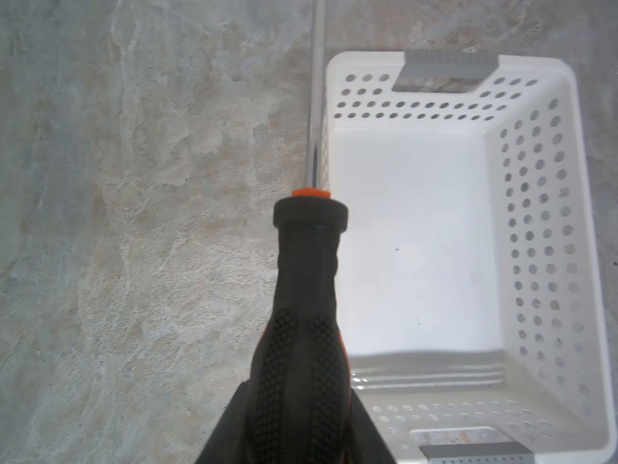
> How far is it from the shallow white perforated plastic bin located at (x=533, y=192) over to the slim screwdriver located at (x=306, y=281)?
0.283 meters
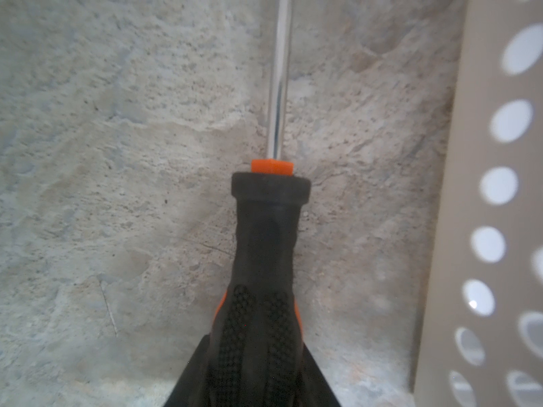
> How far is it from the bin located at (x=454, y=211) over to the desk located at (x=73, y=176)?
0.137 meters
